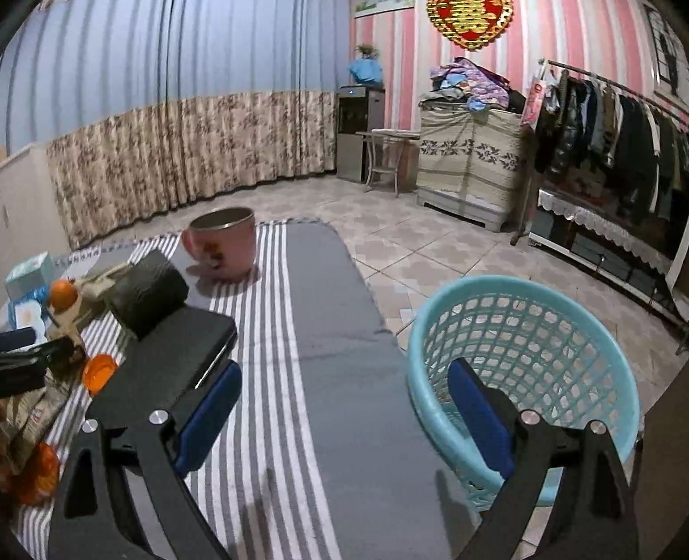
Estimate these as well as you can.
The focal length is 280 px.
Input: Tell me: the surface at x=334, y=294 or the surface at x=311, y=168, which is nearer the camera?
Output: The surface at x=334, y=294
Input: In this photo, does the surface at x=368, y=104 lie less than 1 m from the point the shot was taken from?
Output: No
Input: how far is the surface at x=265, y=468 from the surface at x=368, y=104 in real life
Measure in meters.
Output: 2.80 m
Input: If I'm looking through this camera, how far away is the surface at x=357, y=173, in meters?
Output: 2.64 m
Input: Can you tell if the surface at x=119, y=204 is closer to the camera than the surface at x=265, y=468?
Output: No
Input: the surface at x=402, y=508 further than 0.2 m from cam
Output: No
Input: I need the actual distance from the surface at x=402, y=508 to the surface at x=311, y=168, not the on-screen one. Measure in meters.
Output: 2.98 m
